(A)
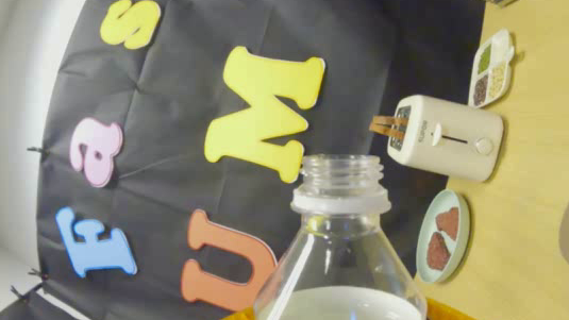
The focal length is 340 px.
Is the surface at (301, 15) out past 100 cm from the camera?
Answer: no
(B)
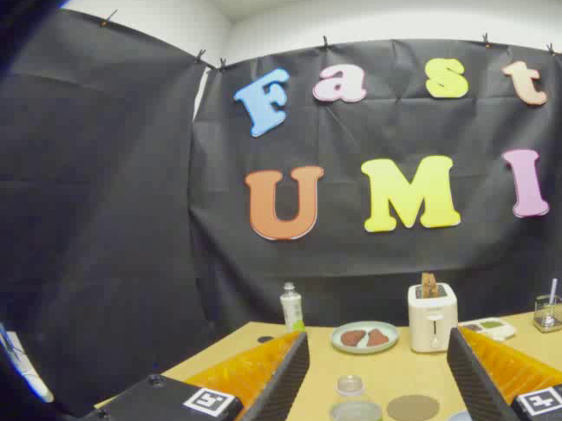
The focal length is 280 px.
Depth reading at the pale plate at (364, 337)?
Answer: approximately 71 cm
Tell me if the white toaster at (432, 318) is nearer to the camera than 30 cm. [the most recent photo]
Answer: no
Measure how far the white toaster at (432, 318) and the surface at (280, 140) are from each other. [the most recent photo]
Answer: approximately 93 cm
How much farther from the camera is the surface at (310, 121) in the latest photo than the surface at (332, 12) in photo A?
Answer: 28 cm
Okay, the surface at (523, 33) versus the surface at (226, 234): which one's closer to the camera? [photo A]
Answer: the surface at (523, 33)
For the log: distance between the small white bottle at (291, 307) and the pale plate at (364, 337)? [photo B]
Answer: approximately 23 cm
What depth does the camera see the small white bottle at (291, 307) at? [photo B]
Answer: approximately 77 cm
